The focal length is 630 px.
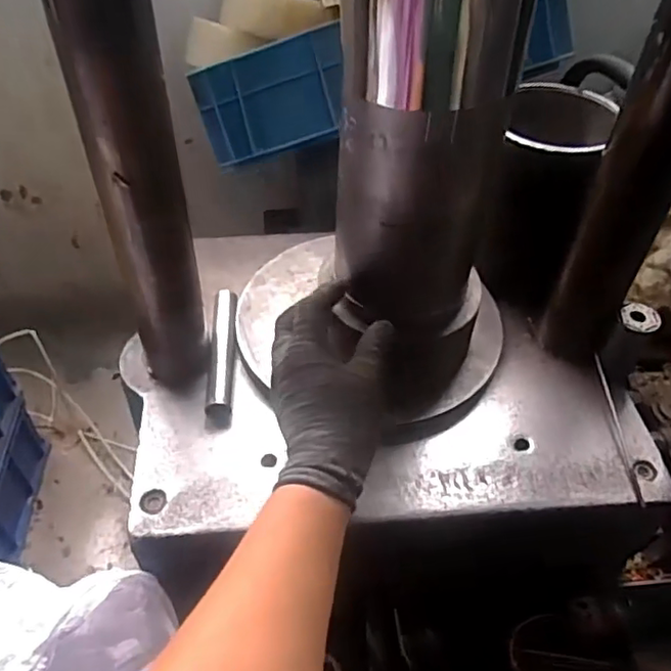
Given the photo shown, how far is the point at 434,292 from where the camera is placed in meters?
0.516

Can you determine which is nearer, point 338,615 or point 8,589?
point 8,589

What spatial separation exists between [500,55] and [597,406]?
342 millimetres

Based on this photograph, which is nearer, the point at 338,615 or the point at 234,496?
the point at 234,496

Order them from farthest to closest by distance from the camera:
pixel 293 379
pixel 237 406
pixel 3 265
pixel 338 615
1. pixel 3 265
2. pixel 338 615
3. pixel 237 406
4. pixel 293 379

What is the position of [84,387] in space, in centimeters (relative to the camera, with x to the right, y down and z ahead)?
(-48.3, 9.9, 118.4)

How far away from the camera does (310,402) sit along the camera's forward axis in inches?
17.64

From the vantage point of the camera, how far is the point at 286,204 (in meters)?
1.195

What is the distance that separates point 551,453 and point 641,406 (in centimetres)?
20.7

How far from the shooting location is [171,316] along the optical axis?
556 millimetres

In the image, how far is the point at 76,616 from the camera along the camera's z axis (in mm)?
440

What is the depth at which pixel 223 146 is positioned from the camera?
75.5 cm

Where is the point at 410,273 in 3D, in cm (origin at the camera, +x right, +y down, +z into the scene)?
(6.0, -4.9, 50.3)

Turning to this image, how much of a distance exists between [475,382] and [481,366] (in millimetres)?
22

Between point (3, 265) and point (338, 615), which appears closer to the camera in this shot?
point (338, 615)

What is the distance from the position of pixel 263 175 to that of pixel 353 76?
780 mm

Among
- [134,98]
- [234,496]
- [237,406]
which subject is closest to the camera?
[134,98]

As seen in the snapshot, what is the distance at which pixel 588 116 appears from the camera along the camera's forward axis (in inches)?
24.99

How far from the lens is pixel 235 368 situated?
612 millimetres

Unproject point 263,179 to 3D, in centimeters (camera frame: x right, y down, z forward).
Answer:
(-13.6, -29.3, 117.2)

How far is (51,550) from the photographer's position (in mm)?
923

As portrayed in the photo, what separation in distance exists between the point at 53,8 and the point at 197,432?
34.8cm

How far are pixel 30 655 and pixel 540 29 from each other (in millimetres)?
759
